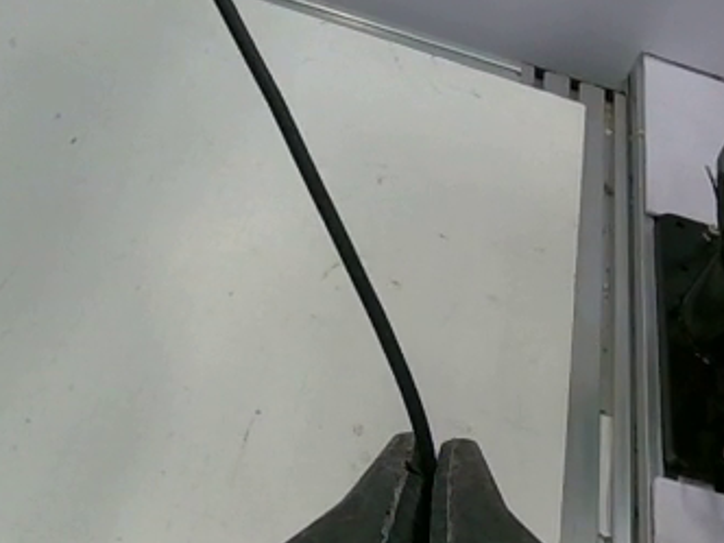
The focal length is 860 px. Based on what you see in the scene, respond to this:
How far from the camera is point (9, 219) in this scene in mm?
464

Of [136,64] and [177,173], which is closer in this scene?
[177,173]

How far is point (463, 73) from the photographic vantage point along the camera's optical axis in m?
0.64

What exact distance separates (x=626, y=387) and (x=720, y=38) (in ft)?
1.14

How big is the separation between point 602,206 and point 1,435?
391mm

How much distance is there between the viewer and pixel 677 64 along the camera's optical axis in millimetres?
698

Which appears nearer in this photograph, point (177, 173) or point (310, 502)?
point (310, 502)

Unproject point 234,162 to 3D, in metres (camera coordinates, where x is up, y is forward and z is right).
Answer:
(0.063, 0.525, -0.073)

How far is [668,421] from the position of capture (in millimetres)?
446

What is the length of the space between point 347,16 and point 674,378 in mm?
376

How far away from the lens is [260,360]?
0.43m

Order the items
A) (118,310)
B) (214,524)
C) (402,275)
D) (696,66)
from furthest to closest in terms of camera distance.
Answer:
(696,66) > (402,275) > (118,310) > (214,524)

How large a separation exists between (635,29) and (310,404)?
0.43 meters

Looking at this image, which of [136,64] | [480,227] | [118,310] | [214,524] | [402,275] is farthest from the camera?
[136,64]

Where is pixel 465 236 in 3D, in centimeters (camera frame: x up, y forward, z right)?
(2.1, 52.1, 6.4)

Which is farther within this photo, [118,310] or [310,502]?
[118,310]

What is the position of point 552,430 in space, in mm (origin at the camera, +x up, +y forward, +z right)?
(-83, 435, 100)

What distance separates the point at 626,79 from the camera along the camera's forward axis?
703 millimetres

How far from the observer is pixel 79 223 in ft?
1.54

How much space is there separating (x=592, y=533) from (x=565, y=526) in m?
0.01

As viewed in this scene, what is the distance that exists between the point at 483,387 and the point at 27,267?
236 mm

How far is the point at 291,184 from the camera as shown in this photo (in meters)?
0.52

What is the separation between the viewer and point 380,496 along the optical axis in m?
0.11
